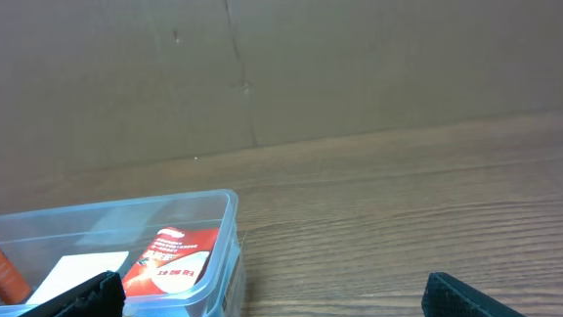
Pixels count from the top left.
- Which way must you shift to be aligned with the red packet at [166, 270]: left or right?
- Left.
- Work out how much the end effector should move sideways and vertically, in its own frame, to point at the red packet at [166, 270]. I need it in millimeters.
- Left: 89 millimeters and down: 118 millimeters.
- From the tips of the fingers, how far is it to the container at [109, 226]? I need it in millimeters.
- Approx. 307 millimeters.
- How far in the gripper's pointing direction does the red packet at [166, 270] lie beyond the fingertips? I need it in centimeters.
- Approx. 14.2 centimeters.
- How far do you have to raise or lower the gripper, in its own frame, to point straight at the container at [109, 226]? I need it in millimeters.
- Down: 125 millimeters.
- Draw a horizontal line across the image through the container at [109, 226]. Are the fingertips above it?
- No.
